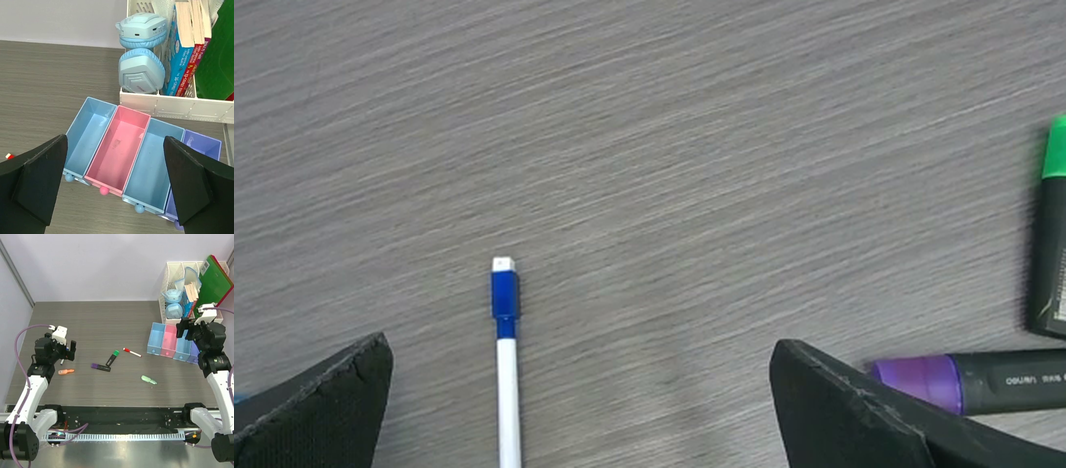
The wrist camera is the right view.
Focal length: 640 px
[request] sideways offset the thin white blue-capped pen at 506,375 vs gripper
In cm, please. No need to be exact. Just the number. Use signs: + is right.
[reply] -4
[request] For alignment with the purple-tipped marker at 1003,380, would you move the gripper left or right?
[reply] right
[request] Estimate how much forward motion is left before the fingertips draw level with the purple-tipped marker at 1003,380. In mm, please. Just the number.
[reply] 54
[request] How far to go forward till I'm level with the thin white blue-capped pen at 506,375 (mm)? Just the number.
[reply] 73
